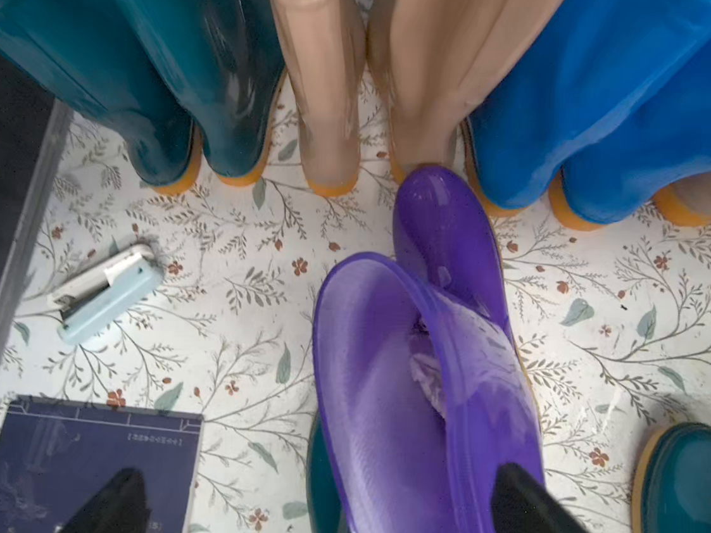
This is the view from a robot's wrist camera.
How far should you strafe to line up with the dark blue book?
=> 0.219 m to the left.
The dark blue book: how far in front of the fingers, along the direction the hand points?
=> 0.195 m.
